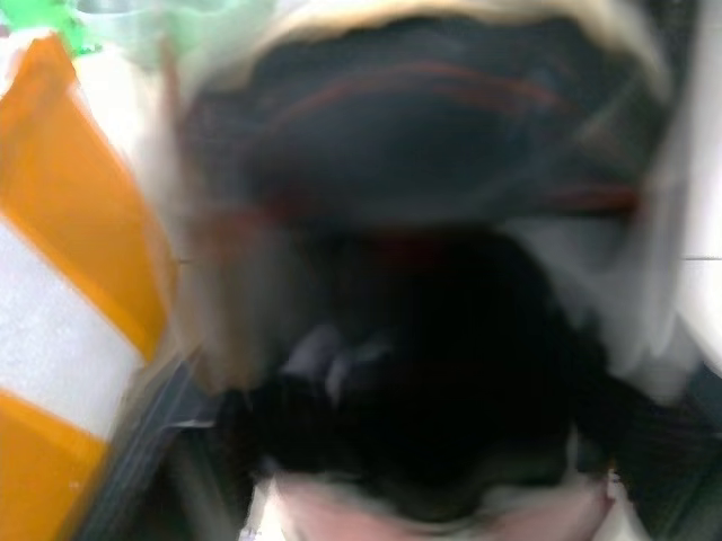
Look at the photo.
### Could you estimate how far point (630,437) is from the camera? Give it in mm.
approx. 63 mm

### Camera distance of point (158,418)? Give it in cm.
approx. 5.6 cm

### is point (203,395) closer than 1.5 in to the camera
no

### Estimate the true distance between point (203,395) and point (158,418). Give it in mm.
approx. 7 mm

